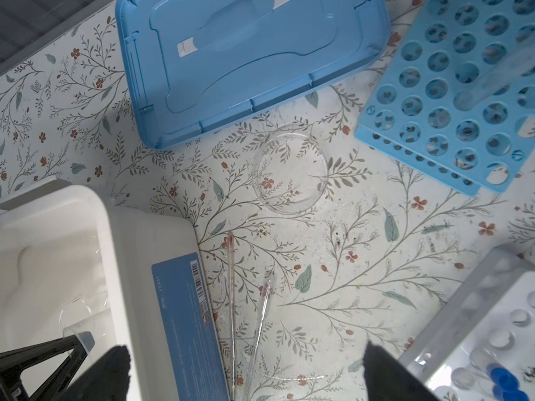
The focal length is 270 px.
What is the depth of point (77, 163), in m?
0.442
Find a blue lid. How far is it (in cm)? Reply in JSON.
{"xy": [229, 43], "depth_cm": 35.1}
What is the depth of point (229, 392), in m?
0.343
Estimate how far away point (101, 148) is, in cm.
42.6
